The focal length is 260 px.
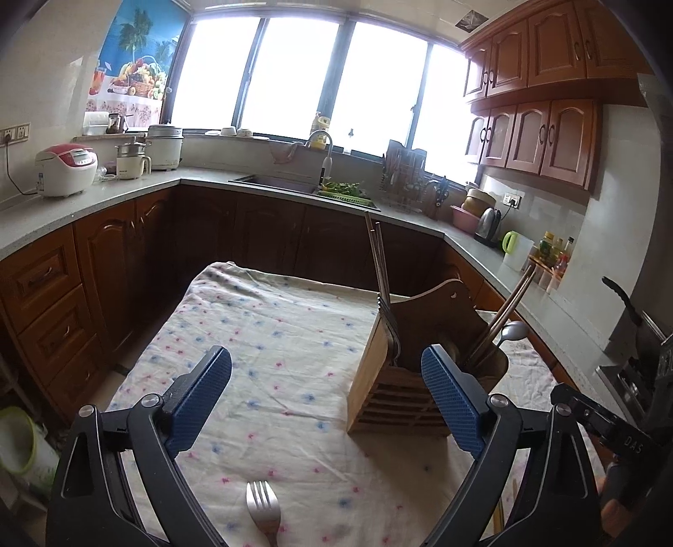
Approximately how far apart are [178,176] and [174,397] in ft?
4.911

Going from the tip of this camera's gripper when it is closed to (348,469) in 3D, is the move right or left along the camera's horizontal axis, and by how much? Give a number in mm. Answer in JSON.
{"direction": "right", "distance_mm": 27}

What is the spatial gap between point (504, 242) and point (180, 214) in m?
1.655

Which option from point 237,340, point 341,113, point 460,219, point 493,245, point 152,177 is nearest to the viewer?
point 237,340

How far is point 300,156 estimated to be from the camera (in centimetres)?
162.1

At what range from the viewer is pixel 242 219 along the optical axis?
127.8 centimetres

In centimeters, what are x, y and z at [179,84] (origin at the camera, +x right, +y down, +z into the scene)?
(-124.6, -165.7, 151.8)

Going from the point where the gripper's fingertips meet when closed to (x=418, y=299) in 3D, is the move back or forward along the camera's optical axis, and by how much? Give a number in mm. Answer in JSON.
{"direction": "forward", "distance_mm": 126}

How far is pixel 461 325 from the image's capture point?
0.859 feet

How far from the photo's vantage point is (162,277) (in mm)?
1267

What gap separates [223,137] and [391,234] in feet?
4.520

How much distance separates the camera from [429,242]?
1.272m

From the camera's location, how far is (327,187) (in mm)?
1389

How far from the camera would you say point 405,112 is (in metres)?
1.629

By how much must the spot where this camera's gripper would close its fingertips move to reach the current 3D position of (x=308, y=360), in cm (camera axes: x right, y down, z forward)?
(-2.2, 8.7, 23.0)

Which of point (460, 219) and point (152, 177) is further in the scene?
point (460, 219)

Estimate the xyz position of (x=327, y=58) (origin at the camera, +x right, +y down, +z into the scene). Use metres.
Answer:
(0.029, -1.669, 1.475)

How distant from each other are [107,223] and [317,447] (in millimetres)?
1038

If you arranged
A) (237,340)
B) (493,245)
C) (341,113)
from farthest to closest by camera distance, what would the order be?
(341,113), (493,245), (237,340)

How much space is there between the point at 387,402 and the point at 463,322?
0.123m

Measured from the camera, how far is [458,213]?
1.542 metres

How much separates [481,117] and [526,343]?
1627 millimetres

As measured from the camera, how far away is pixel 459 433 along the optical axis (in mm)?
67

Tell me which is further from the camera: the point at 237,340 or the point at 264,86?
the point at 264,86

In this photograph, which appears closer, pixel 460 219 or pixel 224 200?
pixel 224 200

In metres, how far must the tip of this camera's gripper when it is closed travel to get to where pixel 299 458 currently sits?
0.182

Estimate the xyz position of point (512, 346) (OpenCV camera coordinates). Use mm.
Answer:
(457, 169, 492)
